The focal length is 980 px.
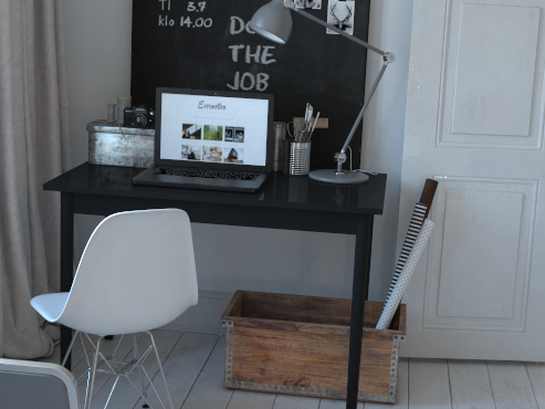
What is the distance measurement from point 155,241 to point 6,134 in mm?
882

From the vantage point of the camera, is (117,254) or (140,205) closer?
(117,254)

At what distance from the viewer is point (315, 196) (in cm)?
337

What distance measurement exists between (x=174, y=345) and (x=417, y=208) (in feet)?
3.79

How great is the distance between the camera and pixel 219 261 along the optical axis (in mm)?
4155

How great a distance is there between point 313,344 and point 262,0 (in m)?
1.35

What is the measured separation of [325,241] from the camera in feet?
13.4

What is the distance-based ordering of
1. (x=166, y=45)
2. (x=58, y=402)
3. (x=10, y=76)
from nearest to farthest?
1. (x=58, y=402)
2. (x=10, y=76)
3. (x=166, y=45)

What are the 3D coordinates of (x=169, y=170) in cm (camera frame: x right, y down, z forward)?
(-38, -12, 360)

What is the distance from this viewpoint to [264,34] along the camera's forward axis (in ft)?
11.5

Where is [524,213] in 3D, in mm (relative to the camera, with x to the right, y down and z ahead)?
(993, 37, 3845)

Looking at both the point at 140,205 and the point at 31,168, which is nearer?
the point at 140,205

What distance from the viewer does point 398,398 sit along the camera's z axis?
142 inches

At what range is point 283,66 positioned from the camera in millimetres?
3887

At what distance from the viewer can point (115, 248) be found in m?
2.80

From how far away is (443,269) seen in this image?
388 cm

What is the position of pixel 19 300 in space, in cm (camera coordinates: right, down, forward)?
(-92, 35, 360)

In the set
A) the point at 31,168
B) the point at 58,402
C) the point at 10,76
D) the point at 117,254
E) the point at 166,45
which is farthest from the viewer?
the point at 166,45

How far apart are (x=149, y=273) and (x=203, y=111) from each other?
0.94m

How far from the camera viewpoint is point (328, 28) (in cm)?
356

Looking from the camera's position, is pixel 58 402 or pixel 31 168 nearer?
pixel 58 402

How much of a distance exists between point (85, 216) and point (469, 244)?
161 centimetres

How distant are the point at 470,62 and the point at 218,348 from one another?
1.53 metres
